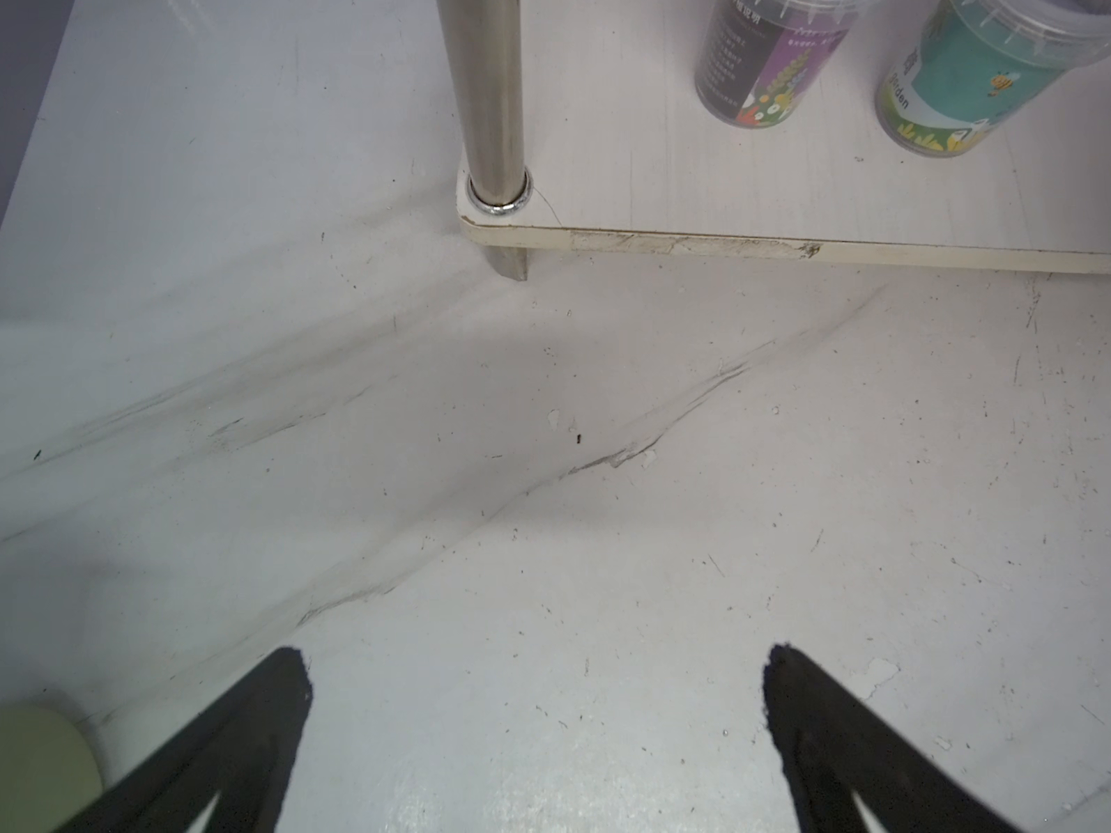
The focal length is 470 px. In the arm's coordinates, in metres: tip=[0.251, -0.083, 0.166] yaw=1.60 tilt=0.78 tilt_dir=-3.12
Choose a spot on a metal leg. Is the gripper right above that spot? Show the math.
Metal leg: pixel (489, 44)
Going straight down, the gripper lands at: (538, 613)
Offset right in the image ~ -0.015 m
Offset up in the image ~ 0.165 m
Image right, in the arm's axes = (cos(yaw), sin(yaw)) = (cos(1.60), sin(1.60)) = (-0.029, 1.000)
Image up, in the arm's axes = (-sin(yaw), cos(yaw)) = (-1.000, -0.029)
Move = offset right * image right + offset up * image up = -0.015 * (-0.029, 1.000) + 0.165 * (-1.000, -0.029) = (-0.165, -0.020) m
Target = tip + move = (0.251, -0.083) + (-0.165, -0.020) = (0.086, -0.103) m
Distance to move = sqrt((-0.165)**2 + (-0.020)**2) = 0.166 m
Lined up (within 0.02 m)? 0.166 >= 0.02, so no
